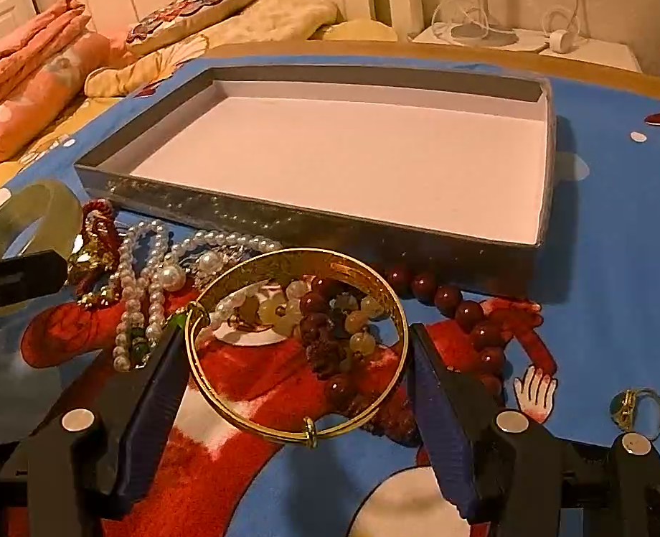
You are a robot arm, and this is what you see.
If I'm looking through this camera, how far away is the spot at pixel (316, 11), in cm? I'd say 96.0 cm.
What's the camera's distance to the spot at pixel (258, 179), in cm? Estimated at 27.2 cm.
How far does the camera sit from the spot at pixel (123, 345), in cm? I'd say 18.6 cm.
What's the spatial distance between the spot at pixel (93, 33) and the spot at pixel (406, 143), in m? Just about 1.219 m.
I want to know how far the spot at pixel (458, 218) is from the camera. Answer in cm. I'd say 22.0 cm.
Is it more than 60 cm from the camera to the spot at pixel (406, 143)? no
